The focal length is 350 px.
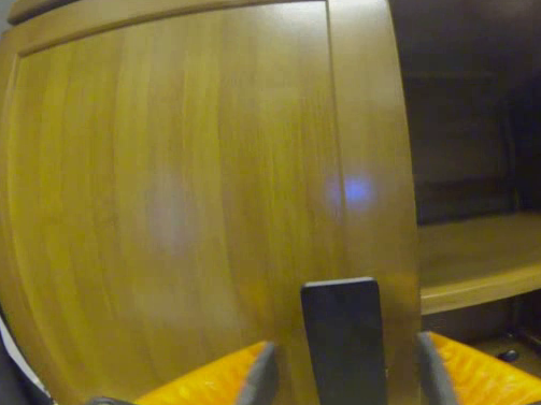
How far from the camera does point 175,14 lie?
160 mm

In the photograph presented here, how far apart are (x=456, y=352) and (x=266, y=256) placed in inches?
3.88

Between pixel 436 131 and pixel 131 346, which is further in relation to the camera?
pixel 436 131

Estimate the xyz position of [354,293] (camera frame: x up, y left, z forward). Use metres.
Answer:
(-0.046, -0.035, 0.143)

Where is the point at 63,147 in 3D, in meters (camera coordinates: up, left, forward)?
(0.031, 0.121, 0.171)

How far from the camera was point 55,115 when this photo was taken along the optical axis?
172 mm

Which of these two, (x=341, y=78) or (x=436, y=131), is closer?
(x=341, y=78)

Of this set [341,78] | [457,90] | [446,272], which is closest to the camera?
[341,78]

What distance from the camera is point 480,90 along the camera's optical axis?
461 millimetres

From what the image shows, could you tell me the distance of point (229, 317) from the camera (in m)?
0.17

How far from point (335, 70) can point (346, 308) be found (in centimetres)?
12.8

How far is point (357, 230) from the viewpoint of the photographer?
15.9 cm

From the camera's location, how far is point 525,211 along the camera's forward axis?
41.9 centimetres

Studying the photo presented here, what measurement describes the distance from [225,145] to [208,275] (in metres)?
0.07

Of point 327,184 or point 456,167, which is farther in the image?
point 456,167

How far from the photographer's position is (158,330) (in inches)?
6.66

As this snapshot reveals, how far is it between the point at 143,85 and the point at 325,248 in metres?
0.13

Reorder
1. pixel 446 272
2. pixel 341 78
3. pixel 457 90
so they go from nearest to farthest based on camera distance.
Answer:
pixel 341 78, pixel 446 272, pixel 457 90

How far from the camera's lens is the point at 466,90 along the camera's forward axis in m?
0.47

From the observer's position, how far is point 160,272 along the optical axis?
0.553 feet

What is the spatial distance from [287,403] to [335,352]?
0.06 meters

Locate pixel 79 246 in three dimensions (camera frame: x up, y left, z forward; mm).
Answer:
(-30, 108, 170)

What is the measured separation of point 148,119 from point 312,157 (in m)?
0.09
